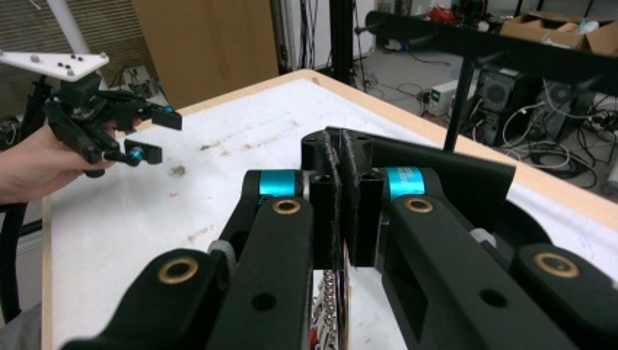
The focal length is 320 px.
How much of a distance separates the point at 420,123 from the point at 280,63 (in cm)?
175.9

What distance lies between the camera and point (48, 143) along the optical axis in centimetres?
34.8

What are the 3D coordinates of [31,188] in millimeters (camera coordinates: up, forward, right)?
(-17, 365, -322)

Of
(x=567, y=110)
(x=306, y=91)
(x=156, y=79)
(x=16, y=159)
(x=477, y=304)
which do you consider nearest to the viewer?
(x=477, y=304)

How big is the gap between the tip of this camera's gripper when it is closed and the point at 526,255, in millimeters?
62

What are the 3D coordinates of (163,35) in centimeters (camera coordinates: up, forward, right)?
(73.1, 165.8, -76.3)

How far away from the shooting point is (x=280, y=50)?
2078 mm

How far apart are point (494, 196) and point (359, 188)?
0.259 meters

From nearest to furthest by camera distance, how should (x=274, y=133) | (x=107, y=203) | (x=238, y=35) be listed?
1. (x=107, y=203)
2. (x=274, y=133)
3. (x=238, y=35)

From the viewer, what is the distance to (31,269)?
4.191ft

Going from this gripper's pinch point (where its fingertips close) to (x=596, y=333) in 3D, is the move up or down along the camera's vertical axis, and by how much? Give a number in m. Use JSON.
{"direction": "down", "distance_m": 0.017}

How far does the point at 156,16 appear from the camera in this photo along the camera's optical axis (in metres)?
1.597

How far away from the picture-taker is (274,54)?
6.585 ft

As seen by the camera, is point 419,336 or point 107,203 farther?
point 107,203

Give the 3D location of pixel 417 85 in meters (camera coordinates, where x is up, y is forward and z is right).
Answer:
(0.602, 2.133, 0.733)

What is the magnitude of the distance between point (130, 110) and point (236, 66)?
1655mm

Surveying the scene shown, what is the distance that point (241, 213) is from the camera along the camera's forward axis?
0.084 metres

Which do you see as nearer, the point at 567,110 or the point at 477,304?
the point at 477,304

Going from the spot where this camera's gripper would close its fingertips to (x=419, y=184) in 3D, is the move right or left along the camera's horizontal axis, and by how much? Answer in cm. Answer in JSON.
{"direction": "right", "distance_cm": 2.2}

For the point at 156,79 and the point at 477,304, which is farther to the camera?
the point at 156,79

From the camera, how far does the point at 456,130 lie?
1.098 ft

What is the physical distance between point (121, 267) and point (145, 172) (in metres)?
0.178

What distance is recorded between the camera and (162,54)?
1.701 metres

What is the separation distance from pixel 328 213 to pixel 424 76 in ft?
7.903

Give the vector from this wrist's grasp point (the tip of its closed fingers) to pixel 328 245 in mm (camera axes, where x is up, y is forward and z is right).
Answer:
(-14, -23, -3)

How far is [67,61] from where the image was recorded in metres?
0.333

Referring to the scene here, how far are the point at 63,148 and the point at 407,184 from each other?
0.404m
